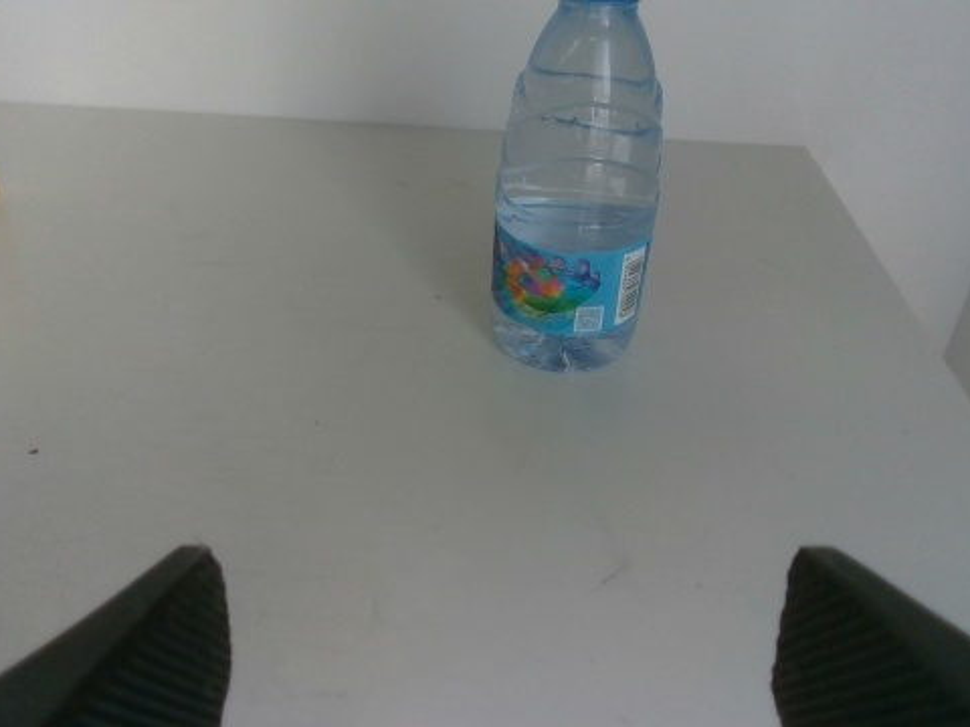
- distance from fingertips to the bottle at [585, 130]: 25 cm
